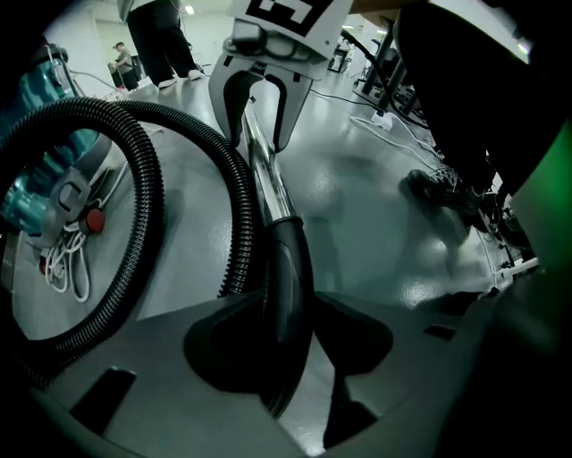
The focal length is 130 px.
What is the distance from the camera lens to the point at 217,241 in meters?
0.15

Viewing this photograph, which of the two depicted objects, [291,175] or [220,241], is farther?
[291,175]

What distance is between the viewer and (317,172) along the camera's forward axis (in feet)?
0.74

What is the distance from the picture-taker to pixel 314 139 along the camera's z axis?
276mm

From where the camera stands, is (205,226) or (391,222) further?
(391,222)

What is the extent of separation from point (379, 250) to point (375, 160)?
0.805 feet

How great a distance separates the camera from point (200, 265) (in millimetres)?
134

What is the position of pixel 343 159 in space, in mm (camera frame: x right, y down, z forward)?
(122, -140, 258)

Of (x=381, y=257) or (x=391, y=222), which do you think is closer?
(x=381, y=257)

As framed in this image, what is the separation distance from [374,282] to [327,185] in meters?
0.16

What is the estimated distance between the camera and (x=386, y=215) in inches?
8.27

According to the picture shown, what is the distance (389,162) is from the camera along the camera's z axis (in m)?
0.30

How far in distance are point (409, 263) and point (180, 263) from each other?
333 millimetres

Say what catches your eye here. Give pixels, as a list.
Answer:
- smooth black plastic handle [288, 278]
- tangled white cord [63, 268]

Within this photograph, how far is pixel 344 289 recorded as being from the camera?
5.79 inches

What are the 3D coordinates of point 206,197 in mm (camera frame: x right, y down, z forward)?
(-113, -40, 173)

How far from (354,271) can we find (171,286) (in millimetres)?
221

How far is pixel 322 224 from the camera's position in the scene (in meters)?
0.18
